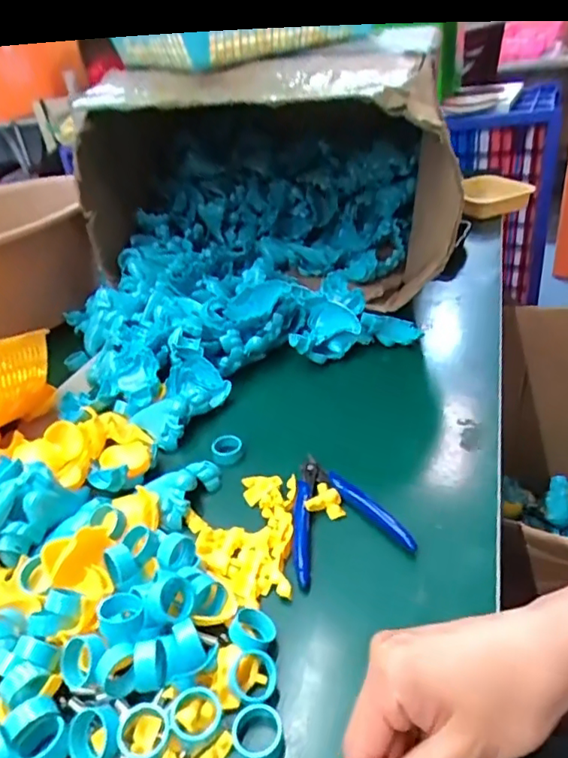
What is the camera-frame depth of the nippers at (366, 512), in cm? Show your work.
Opposite edges: (308, 458), (307, 591)
Physical span parallel to the image plane ≈ 9.6 cm
Span in the image = √((308 - 307)² + (591 - 458)²) = 133 px
Focal length ≈ 560 px
Distance from the camera = focal length × physical span / span in the image = 560 × 9.6 / 133 = 40.4 cm
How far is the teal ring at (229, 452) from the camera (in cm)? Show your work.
Opposite edges: (211, 450), (243, 450)
Physical span parallel to the image plane ≈ 2.7 cm
Span in the image = 243 - 211 = 32 px
Distance from the camera = focal length × physical span / span in the image = 560 × 2.7 / 32 = 47.2 cm
